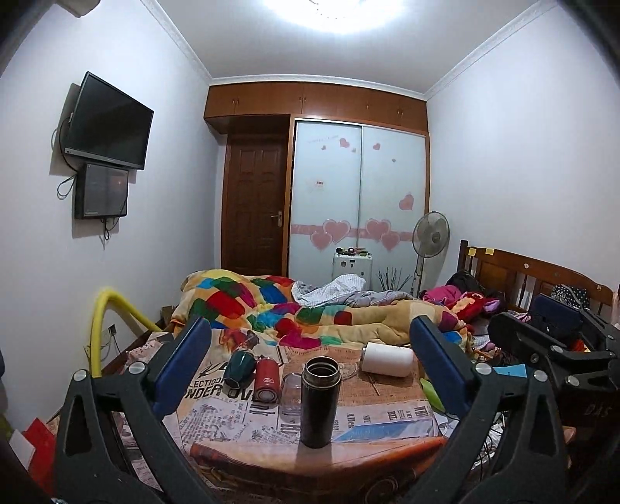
Input: Give me the depth of the spot at pixel (272, 89). (Unit: feet) Leave out the unit.
Output: 7
Input: For this image, determine the depth of the spot at pixel (243, 273). (Unit: feet) Leave out the unit.
Output: 10
Input: If you measured straight from the spot at pixel (307, 134) to the green cup located at (238, 366) with a ruler, what would you get? (Unit: feet) Leave out the unit.
Output: 8
Input: Next, the distance between the newspaper located at (232, 411) and the spot at pixel (297, 301). (Unit: feet) Leave out the unit.
Output: 3
Input: need distance the white cup located at (387, 359) to the red cup located at (267, 379)
(Unit: feet) Leave out the unit.
Output: 1
Input: Please tell me whether the black cup located at (321, 401) or the green cup located at (238, 366) is farther from the camera.
Output: green cup
